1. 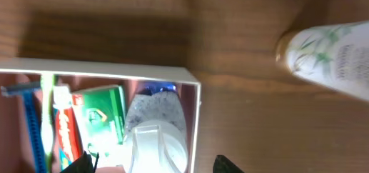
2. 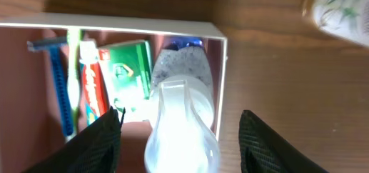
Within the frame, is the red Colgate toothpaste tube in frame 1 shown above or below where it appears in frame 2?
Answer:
Below.
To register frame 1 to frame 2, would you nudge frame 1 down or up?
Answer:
Up.
